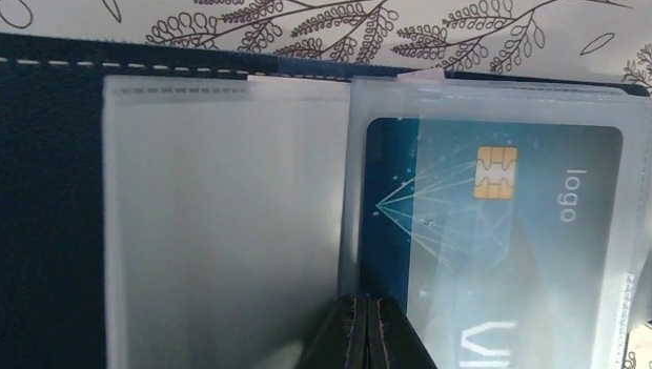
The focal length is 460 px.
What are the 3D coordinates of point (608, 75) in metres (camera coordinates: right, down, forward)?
(0.071, -0.028, 0.108)

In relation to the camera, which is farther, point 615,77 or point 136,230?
point 615,77

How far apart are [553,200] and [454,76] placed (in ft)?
0.110

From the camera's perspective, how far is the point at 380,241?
93 mm

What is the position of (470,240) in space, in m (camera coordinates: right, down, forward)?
(0.030, 0.011, 0.093)

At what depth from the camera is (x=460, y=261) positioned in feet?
0.308

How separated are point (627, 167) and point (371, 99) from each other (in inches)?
2.23

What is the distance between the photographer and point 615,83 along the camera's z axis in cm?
10.9

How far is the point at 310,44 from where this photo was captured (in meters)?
0.091

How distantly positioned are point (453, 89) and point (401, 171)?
0.063 feet

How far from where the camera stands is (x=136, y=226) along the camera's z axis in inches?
2.94

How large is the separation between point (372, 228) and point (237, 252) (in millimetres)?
27

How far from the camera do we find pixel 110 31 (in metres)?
0.082

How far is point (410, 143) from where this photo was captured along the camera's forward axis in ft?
0.290

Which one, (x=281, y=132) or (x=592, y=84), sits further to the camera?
(x=592, y=84)

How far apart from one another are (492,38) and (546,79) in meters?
0.018

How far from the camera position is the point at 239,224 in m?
0.083

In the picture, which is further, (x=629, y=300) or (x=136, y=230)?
(x=629, y=300)

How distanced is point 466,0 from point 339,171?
47 mm

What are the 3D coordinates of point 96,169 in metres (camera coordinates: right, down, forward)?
(-0.034, -0.002, 0.070)

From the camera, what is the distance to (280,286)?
9.0cm
